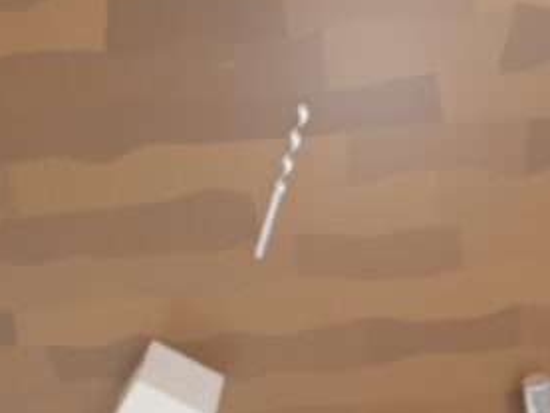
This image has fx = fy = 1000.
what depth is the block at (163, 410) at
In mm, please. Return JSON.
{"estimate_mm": 400}
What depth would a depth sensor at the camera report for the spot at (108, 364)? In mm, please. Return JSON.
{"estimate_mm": 435}
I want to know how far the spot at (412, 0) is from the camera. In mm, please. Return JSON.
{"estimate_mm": 373}
